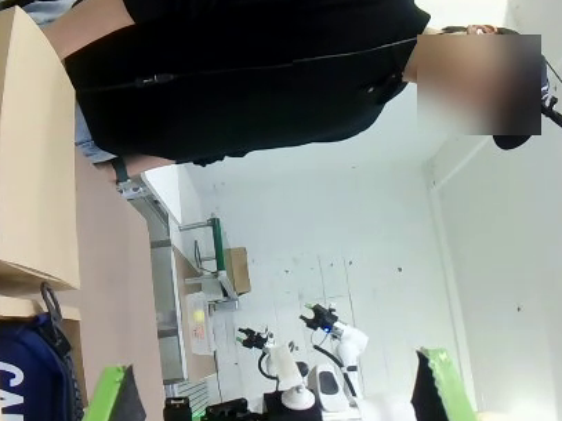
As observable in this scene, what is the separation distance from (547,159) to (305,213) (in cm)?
191.1

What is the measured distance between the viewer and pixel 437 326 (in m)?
3.561

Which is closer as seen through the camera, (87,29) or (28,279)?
(28,279)

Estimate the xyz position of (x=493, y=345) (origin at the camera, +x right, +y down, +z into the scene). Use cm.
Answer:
(142.3, 89.0, 305.9)

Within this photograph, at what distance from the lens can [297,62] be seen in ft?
2.393

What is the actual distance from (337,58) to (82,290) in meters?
0.521

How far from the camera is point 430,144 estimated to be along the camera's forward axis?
368.7cm

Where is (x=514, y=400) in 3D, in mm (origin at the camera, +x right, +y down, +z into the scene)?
(1486, 1191, 2783)

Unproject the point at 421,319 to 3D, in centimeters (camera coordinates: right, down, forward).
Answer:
(105.5, 80.7, 358.6)

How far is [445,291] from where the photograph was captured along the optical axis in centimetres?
365.1

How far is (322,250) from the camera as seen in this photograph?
3778mm

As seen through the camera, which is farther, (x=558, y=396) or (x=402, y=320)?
(x=402, y=320)

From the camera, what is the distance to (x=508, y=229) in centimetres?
290.3

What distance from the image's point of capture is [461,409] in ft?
0.348

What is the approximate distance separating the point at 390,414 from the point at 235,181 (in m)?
3.460

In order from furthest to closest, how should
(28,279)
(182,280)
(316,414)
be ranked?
(182,280) → (316,414) → (28,279)

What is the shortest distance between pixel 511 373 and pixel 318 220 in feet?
5.988

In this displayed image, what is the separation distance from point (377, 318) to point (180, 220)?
2.087m

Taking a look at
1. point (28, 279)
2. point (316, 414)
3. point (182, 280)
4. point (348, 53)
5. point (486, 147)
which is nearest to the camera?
point (28, 279)

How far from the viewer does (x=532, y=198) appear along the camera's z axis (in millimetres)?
2632

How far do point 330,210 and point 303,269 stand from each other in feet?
1.693

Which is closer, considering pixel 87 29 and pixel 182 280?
pixel 87 29

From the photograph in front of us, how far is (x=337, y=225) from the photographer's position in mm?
3839
